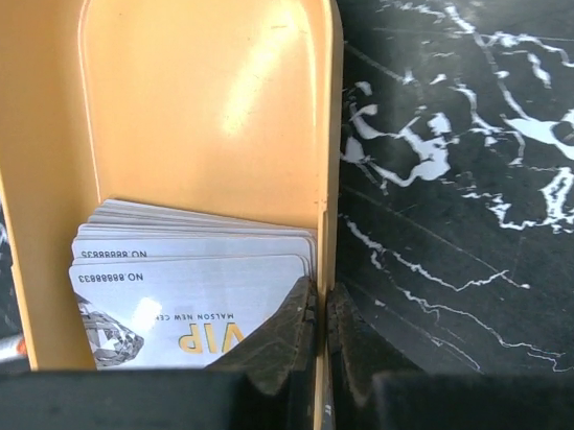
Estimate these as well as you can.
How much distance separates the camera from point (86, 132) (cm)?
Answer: 18.7 centimeters
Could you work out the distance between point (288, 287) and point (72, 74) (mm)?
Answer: 116 millimeters
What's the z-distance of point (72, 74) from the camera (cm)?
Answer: 18.1 centimeters
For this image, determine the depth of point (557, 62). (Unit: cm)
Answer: 13.7 centimeters
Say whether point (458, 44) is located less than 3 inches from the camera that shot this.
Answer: no
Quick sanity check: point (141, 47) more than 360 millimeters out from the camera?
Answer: no
